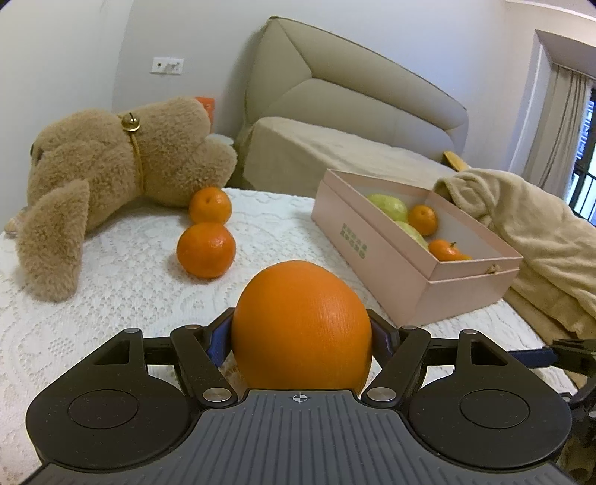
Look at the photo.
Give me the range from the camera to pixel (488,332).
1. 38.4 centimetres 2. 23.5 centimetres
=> 2.
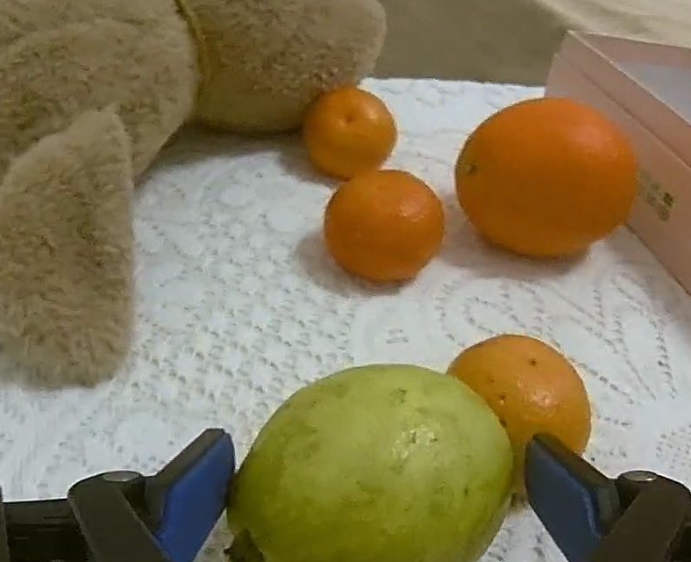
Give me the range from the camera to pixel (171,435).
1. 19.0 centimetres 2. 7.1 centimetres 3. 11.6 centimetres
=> 1.
